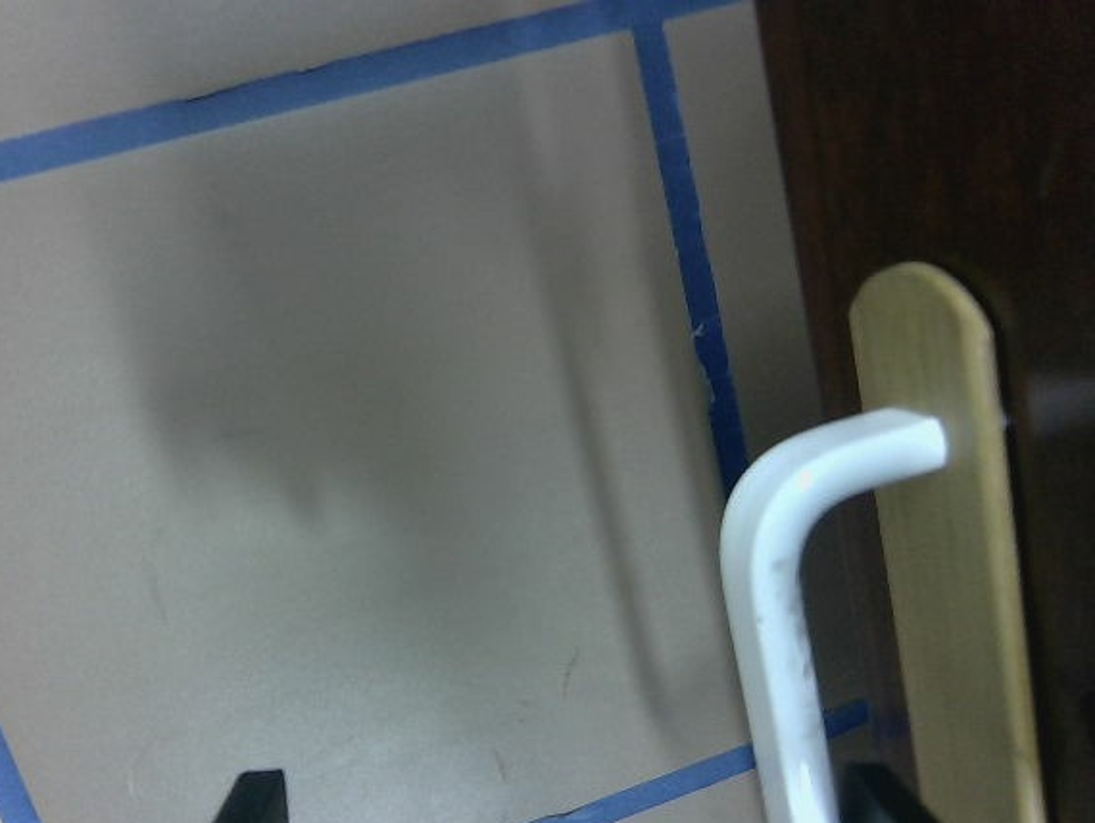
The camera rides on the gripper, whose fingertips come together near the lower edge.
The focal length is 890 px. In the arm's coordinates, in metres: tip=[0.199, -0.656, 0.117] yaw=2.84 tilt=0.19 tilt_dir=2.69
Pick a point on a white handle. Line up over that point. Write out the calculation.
White handle: at (788, 635)
Where the gripper would land: (457, 597)
Error right in the picture ~ 0.046 m
Error up in the picture ~ 0.023 m, ignoring height (the point only appears below the landing spot because of the viewpoint)
Picture right, in the arm's axes = (cos(yaw), sin(yaw)) = (cos(2.84), sin(2.84)) = (-0.955, 0.297)
Picture up, in the arm's axes = (-sin(yaw), cos(yaw)) = (-0.297, -0.955)
Move = error right * picture right + error up * picture up = 0.046 * (-0.955, 0.297) + 0.023 * (-0.297, -0.955) = (-0.051, -0.008) m
Goal = tip + move = (0.199, -0.656) + (-0.051, -0.008) = (0.148, -0.664) m
Length of the move = sqrt((-0.051)**2 + (-0.008)**2) = 0.052 m
Already lined up (within 0.02 m)? 0.052 >= 0.02, so no
